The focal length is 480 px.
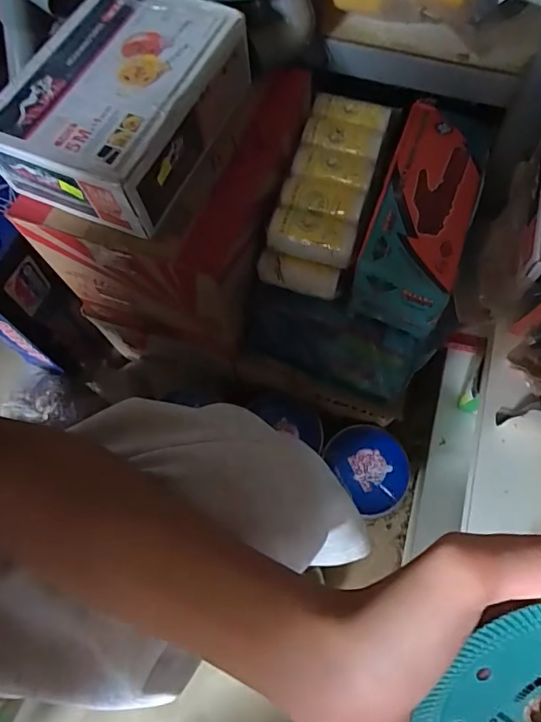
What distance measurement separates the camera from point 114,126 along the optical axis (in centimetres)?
39.7

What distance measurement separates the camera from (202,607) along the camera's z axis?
0.22 meters

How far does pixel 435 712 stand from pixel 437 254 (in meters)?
0.38

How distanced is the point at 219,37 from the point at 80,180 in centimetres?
18.5

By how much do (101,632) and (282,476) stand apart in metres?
0.15

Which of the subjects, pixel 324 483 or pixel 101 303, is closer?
pixel 324 483

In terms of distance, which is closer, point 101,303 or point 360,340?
point 360,340

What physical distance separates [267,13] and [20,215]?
0.32 meters

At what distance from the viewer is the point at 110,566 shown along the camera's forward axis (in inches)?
9.97

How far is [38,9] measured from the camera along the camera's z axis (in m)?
0.51

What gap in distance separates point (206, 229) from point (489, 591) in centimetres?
37.6

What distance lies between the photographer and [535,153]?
481 mm

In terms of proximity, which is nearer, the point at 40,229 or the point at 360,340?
the point at 40,229

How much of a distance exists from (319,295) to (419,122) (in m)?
0.24

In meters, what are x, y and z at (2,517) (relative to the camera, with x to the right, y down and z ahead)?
(-0.147, 0.084, 0.285)

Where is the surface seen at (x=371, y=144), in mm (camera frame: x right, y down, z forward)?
(115, -245, 523)

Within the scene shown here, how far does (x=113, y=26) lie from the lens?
442 mm

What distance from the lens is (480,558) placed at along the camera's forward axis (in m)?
0.16

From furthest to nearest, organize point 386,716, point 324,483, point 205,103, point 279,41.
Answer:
point 279,41 > point 205,103 > point 324,483 > point 386,716

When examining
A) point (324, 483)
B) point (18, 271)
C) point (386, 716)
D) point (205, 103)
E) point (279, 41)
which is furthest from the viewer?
point (18, 271)

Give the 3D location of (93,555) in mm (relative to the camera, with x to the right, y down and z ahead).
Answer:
(-89, 97, 259)

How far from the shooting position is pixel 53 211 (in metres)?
0.46

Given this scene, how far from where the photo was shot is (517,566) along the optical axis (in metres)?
0.16
